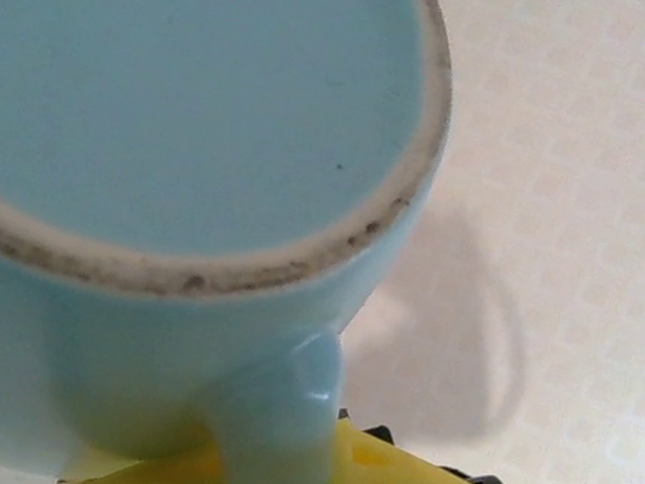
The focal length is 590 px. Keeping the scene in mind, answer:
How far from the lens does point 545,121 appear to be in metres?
0.703

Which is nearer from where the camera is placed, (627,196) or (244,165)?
(244,165)

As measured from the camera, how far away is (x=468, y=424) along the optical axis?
0.662m

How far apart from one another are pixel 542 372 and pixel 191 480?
660 millimetres

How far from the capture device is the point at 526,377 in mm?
665

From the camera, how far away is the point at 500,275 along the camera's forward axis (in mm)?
681

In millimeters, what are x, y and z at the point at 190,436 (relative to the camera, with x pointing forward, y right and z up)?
(72, -17, -25)

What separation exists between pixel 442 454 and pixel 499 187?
0.312 meters

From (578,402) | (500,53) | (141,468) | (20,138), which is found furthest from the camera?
(500,53)

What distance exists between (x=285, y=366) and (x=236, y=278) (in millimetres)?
14

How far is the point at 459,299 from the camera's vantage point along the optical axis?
68.0cm

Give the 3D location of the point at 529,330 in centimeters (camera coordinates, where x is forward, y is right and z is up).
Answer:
(67.2, 23.2, -10.1)

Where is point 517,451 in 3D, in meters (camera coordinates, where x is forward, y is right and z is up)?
(0.656, 0.217, -0.235)

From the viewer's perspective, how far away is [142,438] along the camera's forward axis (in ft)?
0.238

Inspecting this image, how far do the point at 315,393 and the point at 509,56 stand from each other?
0.727 meters

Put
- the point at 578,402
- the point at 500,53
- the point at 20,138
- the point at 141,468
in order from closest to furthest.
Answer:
the point at 20,138 → the point at 141,468 → the point at 578,402 → the point at 500,53

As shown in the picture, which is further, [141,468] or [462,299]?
[462,299]

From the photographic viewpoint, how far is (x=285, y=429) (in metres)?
0.061

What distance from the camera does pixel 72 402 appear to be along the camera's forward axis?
0.064 m

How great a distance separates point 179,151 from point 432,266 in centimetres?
65.0

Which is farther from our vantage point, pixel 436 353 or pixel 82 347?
pixel 436 353

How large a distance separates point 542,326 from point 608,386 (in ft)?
0.311

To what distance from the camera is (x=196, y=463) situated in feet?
0.249
